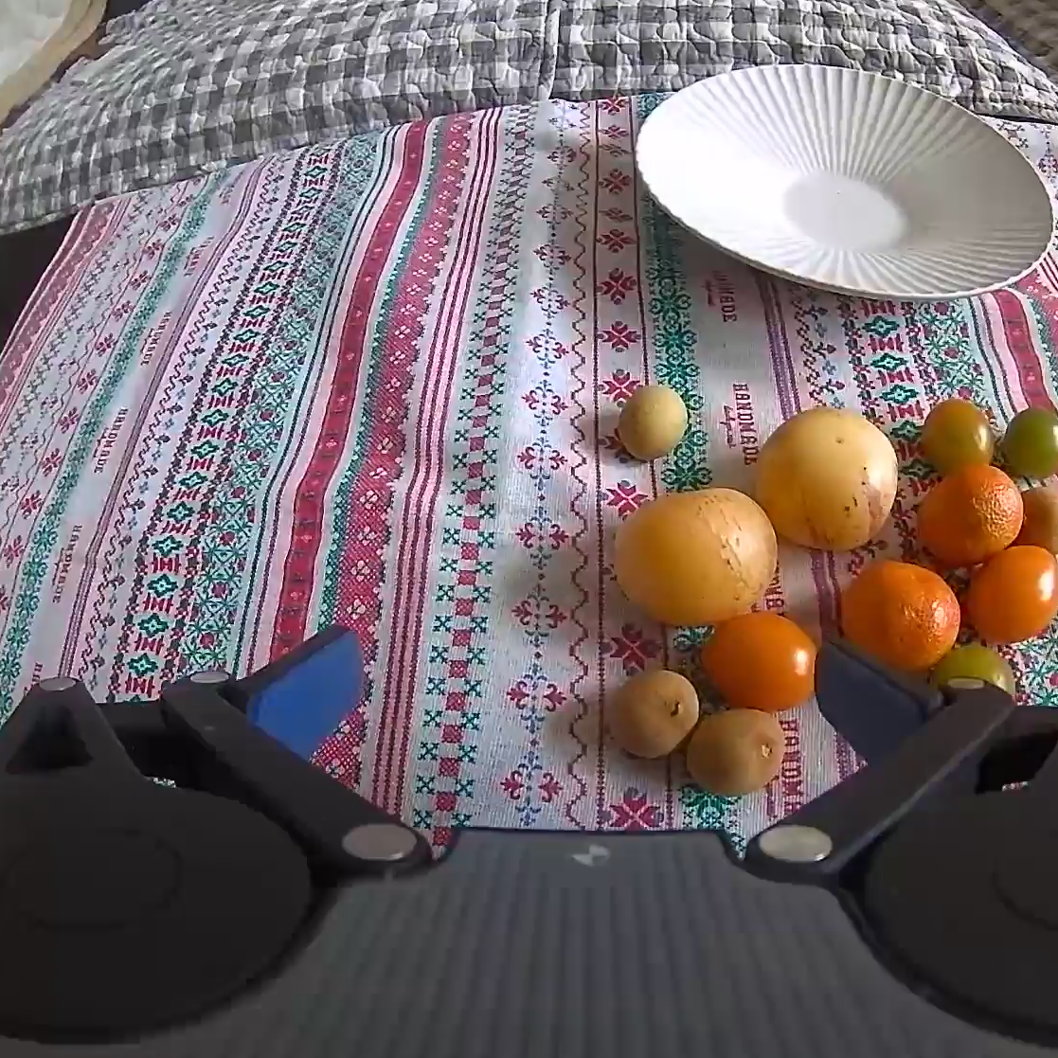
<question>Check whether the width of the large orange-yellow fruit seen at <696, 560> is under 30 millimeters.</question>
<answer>No</answer>
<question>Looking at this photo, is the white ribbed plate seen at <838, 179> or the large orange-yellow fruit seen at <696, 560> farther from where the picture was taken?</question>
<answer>white ribbed plate</answer>
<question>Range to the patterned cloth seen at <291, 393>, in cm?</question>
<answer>30.3</answer>
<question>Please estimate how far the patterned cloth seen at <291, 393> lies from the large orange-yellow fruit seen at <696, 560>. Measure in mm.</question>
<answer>207</answer>
